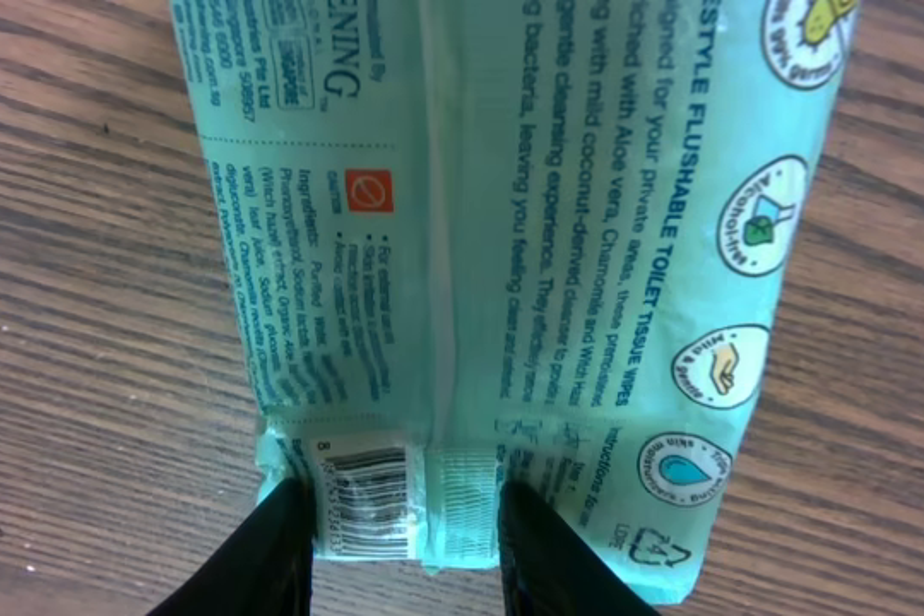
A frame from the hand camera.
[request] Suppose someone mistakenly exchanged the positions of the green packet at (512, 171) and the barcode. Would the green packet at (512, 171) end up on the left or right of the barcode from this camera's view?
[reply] Left.
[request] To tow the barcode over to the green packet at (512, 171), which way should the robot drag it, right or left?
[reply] Right.
